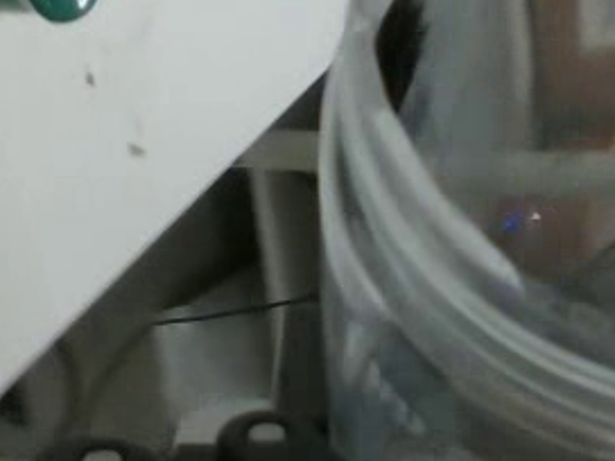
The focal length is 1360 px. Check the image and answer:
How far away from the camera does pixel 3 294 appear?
0.526 meters

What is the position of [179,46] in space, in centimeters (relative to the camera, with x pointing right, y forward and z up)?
(-5.9, 62.9, 8.5)

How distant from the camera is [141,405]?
1.574 meters

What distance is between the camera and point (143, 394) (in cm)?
157.8

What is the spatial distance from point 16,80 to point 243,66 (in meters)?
0.180

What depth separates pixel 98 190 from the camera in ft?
1.898

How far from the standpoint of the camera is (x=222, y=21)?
2.175 ft

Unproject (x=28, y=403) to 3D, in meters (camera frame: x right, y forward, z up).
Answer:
(-0.283, 1.389, -0.175)

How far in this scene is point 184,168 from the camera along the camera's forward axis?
0.641 m

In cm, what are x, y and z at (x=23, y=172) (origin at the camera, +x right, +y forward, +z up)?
(-11.0, 53.2, 2.3)

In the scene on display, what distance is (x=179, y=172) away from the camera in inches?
25.08

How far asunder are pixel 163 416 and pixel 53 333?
107.1cm

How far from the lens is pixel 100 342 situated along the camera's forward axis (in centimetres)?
150.1

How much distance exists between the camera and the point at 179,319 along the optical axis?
5.310ft
